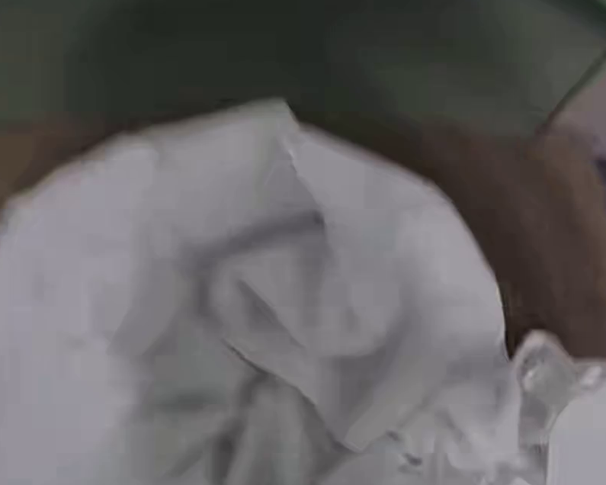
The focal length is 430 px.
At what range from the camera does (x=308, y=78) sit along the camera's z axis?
237 mm

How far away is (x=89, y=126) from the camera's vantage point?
0.244 metres

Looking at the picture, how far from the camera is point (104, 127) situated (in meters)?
0.246

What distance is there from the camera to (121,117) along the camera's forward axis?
0.249 metres

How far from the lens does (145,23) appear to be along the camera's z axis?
0.213m

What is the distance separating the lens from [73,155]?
23.7 cm

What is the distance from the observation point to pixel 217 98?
250 mm

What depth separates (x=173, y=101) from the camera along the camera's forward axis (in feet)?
0.823
